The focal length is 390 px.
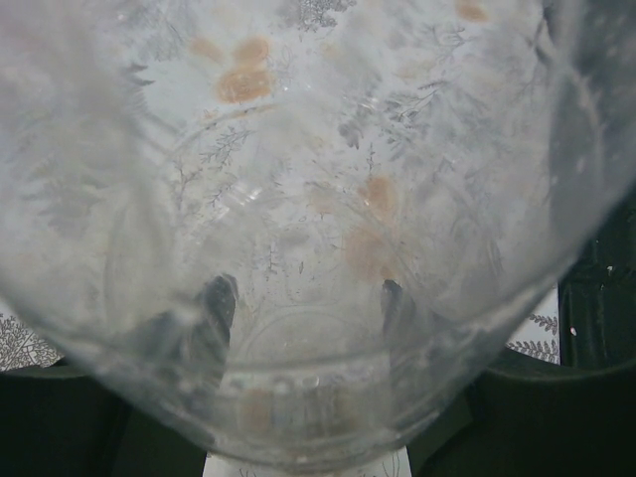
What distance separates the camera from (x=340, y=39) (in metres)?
0.325

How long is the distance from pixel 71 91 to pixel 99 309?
18.0cm

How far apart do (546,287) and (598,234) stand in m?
0.052

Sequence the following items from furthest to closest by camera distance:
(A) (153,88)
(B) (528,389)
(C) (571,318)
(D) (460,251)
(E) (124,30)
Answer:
1. (E) (124,30)
2. (A) (153,88)
3. (D) (460,251)
4. (C) (571,318)
5. (B) (528,389)

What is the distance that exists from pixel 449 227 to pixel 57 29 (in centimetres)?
36.4

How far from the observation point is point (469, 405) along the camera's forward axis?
0.216 ft

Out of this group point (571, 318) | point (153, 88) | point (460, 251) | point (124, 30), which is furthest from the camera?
point (124, 30)

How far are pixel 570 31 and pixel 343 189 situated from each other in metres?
0.251

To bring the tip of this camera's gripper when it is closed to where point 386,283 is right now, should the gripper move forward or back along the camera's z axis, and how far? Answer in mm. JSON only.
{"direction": "forward", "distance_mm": 99}

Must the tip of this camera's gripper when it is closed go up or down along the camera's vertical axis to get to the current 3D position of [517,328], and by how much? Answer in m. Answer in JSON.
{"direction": "down", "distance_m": 0.032}

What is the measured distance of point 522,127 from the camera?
11.59 inches

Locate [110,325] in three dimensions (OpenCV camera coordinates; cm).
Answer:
(-12.1, 5.0, 23.5)

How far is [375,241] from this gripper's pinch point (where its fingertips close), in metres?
0.122

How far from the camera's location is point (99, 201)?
26.6cm

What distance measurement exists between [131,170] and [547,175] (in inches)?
11.93

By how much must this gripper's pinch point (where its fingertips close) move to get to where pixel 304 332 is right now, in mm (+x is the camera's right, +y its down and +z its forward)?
(-2, 34, 74)

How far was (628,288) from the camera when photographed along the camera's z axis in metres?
0.233

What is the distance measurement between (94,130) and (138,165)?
4.6cm

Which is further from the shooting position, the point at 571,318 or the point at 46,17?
the point at 46,17

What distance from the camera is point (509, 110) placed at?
0.964 feet

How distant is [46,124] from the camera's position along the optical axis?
286mm

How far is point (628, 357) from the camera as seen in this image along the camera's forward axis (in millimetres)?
216

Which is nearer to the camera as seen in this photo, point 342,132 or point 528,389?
point 528,389

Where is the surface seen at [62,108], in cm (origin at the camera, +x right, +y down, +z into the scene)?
(-18.9, -10.1, 29.3)

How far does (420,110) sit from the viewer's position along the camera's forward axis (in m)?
0.291

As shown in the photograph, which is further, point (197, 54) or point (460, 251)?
point (197, 54)

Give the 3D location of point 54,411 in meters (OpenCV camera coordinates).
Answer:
(-0.034, 0.022, 0.050)
